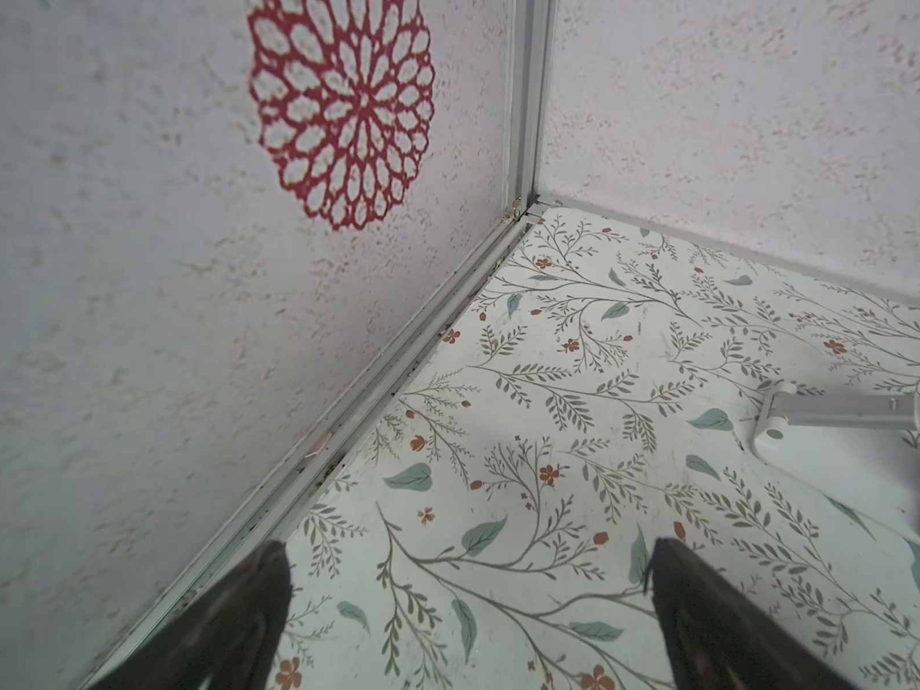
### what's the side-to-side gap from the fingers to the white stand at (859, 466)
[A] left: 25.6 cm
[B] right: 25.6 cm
[B]

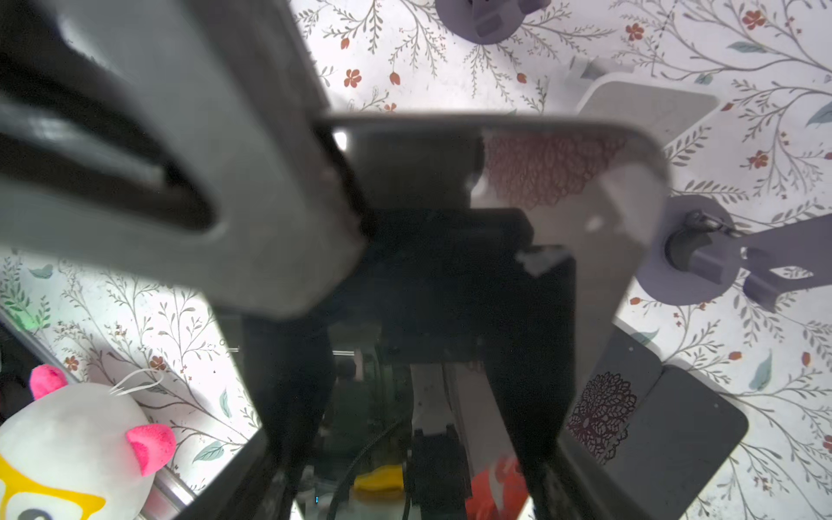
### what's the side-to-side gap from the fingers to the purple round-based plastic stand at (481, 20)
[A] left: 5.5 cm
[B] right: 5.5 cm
[B]

